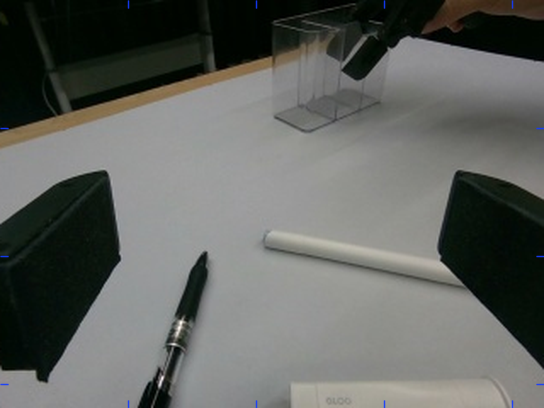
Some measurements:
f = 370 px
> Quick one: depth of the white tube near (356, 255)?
24.5 centimeters
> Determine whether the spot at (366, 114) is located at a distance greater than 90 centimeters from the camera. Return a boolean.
false
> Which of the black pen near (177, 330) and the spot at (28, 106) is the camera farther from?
the spot at (28, 106)
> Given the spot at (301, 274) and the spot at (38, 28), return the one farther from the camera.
the spot at (38, 28)
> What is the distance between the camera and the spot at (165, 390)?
17.7 centimeters
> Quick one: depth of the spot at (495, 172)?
33.2 centimeters
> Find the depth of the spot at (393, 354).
19.9 centimeters
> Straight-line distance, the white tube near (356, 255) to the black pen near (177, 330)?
12.1 centimeters
